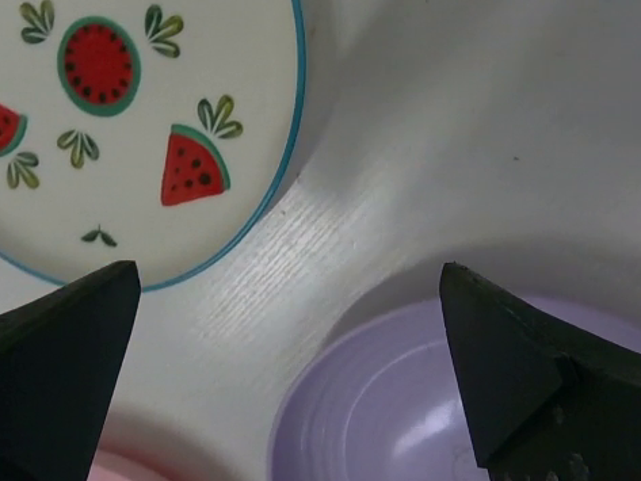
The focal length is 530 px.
shallower of the spot at (132, 464) and the spot at (236, 175): The spot at (236, 175)
the spot at (294, 476) distance from lens: 25.3cm
the spot at (133, 126) depth estimate: 23.1cm
greater camera distance (the spot at (45, 446), the spot at (302, 11)): The spot at (302, 11)
the spot at (418, 46) distance from viewpoint: 19.3cm
